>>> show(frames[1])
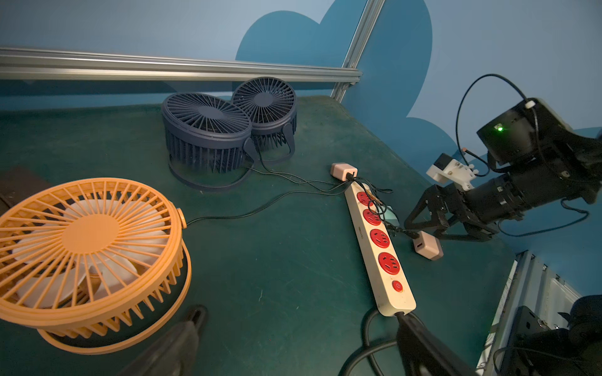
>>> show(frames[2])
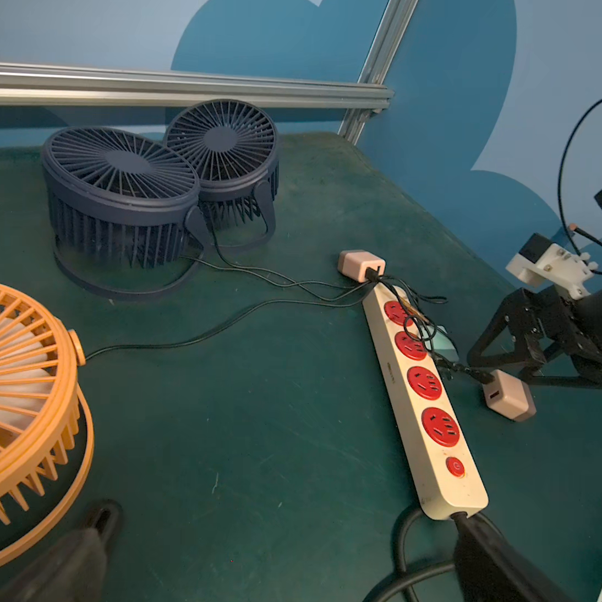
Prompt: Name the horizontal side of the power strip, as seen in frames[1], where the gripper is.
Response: left

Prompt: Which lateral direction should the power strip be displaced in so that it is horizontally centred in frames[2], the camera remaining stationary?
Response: left

